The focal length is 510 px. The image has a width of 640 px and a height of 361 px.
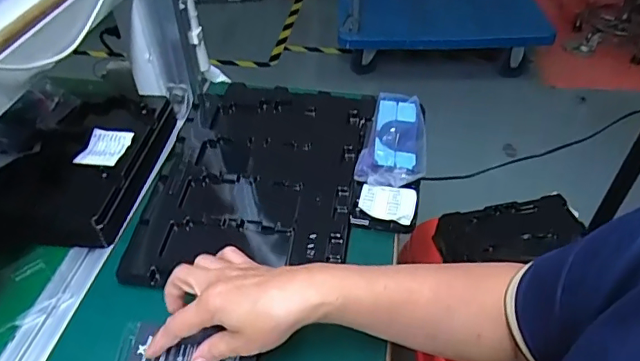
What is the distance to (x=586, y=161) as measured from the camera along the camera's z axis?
986mm

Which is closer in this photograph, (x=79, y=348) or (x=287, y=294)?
(x=287, y=294)

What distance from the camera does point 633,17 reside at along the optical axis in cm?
198.4

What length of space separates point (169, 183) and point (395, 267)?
27.9cm

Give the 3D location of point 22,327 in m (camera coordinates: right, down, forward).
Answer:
(-0.277, 0.137, 0.476)

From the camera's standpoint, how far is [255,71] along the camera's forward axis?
7.252ft

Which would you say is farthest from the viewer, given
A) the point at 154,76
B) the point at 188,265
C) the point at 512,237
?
the point at 512,237

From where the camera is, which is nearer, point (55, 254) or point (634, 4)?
point (55, 254)

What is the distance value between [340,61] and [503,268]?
1.805 meters

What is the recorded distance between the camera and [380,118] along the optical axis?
617mm

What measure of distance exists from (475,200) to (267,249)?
2.114 feet

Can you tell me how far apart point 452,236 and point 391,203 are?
334 millimetres

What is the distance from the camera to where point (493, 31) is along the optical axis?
1892 mm

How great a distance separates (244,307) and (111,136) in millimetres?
326

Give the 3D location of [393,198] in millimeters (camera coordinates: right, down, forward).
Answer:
(80, 19, 558)

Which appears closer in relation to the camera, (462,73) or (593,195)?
(593,195)

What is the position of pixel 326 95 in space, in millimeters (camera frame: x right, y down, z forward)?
(9, -119, 715)

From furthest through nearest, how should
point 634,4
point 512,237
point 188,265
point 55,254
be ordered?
point 634,4 > point 512,237 > point 55,254 > point 188,265

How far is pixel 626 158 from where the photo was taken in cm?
97.4

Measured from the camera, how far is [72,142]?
0.633 meters

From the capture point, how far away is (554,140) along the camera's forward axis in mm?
1841

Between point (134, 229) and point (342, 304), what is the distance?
262 millimetres

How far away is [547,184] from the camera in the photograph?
1029mm
